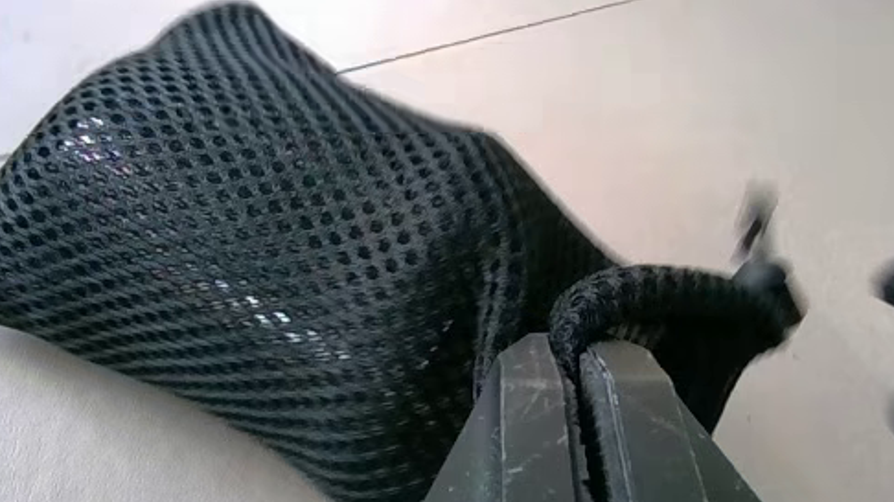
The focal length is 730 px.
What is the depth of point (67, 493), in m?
0.139
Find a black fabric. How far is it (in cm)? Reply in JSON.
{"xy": [313, 258], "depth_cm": 12.5}
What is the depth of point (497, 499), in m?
0.063
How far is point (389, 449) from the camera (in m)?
0.117
